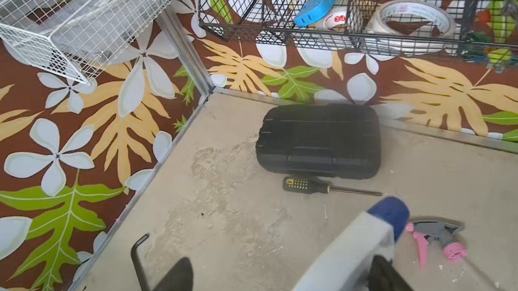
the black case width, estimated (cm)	14
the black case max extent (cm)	24
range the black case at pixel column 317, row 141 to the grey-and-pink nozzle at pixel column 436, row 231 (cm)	24
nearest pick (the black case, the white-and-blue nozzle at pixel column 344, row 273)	white-and-blue nozzle
